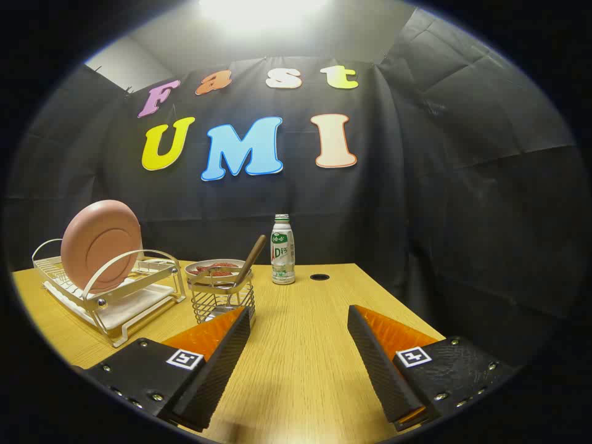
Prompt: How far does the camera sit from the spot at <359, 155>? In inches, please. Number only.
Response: 29.7

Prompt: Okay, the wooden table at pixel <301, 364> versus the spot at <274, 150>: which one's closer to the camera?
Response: wooden table at pixel <301, 364>

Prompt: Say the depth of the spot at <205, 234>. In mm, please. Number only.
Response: 750

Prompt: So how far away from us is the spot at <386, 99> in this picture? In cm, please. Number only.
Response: 72.8

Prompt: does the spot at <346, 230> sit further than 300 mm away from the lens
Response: Yes.

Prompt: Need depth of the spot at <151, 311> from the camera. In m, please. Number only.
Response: 0.252

